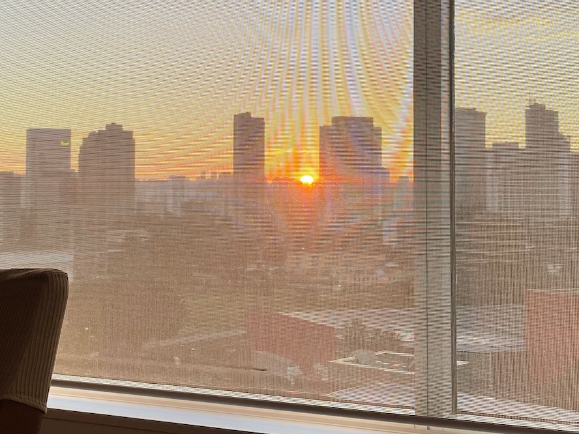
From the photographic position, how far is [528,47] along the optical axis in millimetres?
2525

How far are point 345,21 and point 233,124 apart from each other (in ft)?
1.44

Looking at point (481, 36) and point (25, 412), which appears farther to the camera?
point (481, 36)

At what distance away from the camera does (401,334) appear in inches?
105

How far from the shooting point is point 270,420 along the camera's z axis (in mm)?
2746

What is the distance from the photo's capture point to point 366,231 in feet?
8.81

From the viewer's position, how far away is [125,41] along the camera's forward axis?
9.56 feet

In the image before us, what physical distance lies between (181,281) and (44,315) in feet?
2.45

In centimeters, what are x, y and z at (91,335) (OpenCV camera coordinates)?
(-62, 37, 300)

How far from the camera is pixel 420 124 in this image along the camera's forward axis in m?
2.62

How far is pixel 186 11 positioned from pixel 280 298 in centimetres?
90

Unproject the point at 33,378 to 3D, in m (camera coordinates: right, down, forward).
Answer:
(-0.57, 0.36, 2.13)

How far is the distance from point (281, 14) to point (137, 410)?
4.03ft

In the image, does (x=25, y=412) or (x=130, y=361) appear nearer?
(x=25, y=412)

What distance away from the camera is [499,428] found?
2.59 metres

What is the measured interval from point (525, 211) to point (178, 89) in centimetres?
105

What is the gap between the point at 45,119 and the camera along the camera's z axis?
3.02m

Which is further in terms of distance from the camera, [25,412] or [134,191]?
[134,191]

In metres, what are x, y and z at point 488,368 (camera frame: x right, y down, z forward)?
(0.51, 0.39, 2.61)

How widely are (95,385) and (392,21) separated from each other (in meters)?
1.42

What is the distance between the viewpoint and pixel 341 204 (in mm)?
2707
